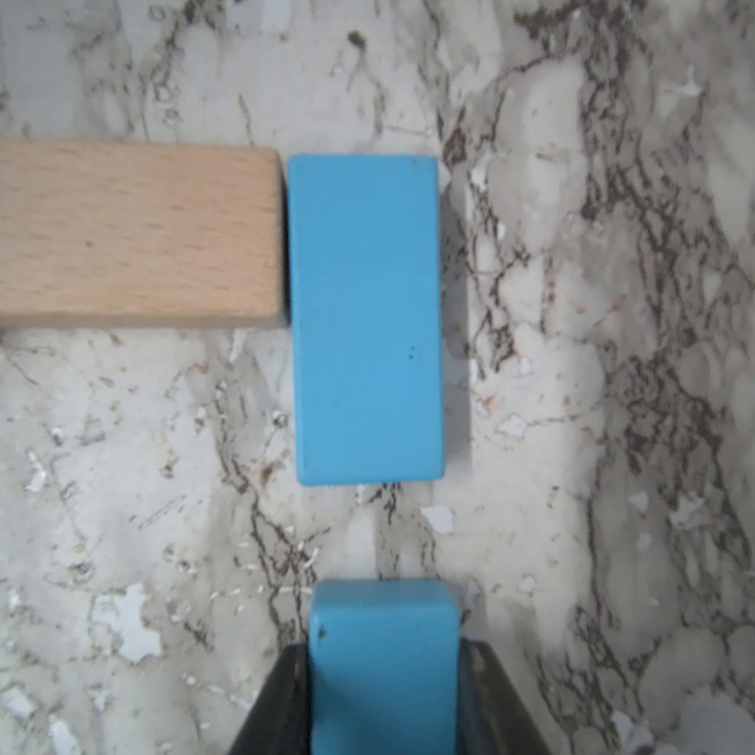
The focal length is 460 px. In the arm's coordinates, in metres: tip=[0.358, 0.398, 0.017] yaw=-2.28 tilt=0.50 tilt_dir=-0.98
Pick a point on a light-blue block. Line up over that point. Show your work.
Light-blue block: pixel (382, 645)
Spot straight below the gripper: (377, 675)
Offset right in the image: about -0.001 m
Offset up in the image: about 0.010 m
Image right, in the arm's axes = (cos(yaw), sin(yaw)) = (cos(-2.28), sin(-2.28)) = (-0.651, -0.759)
Image up, in the arm's axes = (-sin(yaw), cos(yaw)) = (0.759, -0.651)
Move = offset right * image right + offset up * image up = -0.001 * (-0.651, -0.759) + 0.010 * (0.759, -0.651) = (0.008, -0.006) m
New position = tip + move = (0.358, 0.398) + (0.008, -0.006) = (0.366, 0.392) m
Length of the move = sqrt(0.008^2 + (-0.006)^2) = 0.010 m
Lined up to begin with (within 0.02 m)? 0.010 < 0.02, so yes
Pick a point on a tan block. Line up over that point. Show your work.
Tan block: pixel (78, 234)
Spot straight below the gripper: (377, 675)
Offset right in the image: about -0.055 m
Offset up in the image: about 0.079 m
Image right, in the arm's axes = (cos(yaw), sin(yaw)) = (cos(-2.28), sin(-2.28)) = (-0.651, -0.759)
Image up, in the arm's axes = (-sin(yaw), cos(yaw)) = (0.759, -0.651)
Move = offset right * image right + offset up * image up = -0.055 * (-0.651, -0.759) + 0.079 * (0.759, -0.651) = (0.096, -0.010) m
New position = tip + move = (0.358, 0.398) + (0.096, -0.010) = (0.454, 0.388) m
Length of the move = sqrt(0.096^2 + (-0.010)^2) = 0.097 m
Lined up to begin with (within 0.02 m)? 0.097 >= 0.02, so no
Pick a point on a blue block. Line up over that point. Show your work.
Blue block: pixel (364, 205)
Spot straight below the gripper: (377, 675)
Offset right in the image: about -0.004 m
Offset up in the image: about 0.086 m
Image right, in the arm's axes = (cos(yaw), sin(yaw)) = (cos(-2.28), sin(-2.28)) = (-0.651, -0.759)
Image up, in the arm's axes = (-sin(yaw), cos(yaw)) = (0.759, -0.651)
Move = offset right * image right + offset up * image up = -0.004 * (-0.651, -0.759) + 0.086 * (0.759, -0.651) = (0.068, -0.053) m
New position = tip + move = (0.358, 0.398) + (0.068, -0.053) = (0.426, 0.345) m
Length of the move = sqrt(0.068^2 + (-0.053)^2) = 0.086 m
Lined up to begin with (within 0.02 m)? 0.086 >= 0.02, so no
